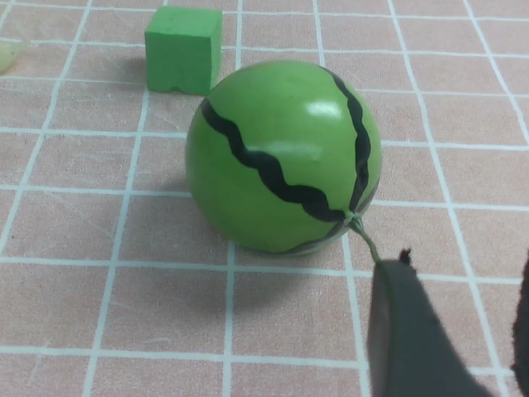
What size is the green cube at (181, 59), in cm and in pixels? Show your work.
Actual size: about 4.5 cm
Opposite edges: (179, 91), (185, 8)
Size in pixels = sqrt((185 - 179)^2 + (91 - 8)^2) = 83 px
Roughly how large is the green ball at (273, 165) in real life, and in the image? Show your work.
Actual size: about 7.3 cm
Opposite edges: (217, 229), (346, 85)
Size in pixels = sqrt((346 - 217)^2 + (229 - 85)^2) = 193 px
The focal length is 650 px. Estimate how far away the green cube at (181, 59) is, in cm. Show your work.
Distance from the camera = focal length * actual size / size in pixels = 650 * 4.5 / 83 = 35.2 cm
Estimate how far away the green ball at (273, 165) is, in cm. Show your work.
Distance from the camera = focal length * actual size / size in pixels = 650 * 7.3 / 193 = 24.6 cm
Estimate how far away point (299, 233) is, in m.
0.236
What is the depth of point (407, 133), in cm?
33.0
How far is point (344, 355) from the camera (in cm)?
23.8
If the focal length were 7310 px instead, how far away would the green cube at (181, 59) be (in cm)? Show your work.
Distance from the camera = focal length * actual size / size in pixels = 7310 * 4.5 / 83 = 396.3 cm
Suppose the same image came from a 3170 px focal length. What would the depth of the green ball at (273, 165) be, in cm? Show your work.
Distance from the camera = focal length * actual size / size in pixels = 3170 * 7.3 / 193 = 119.9 cm
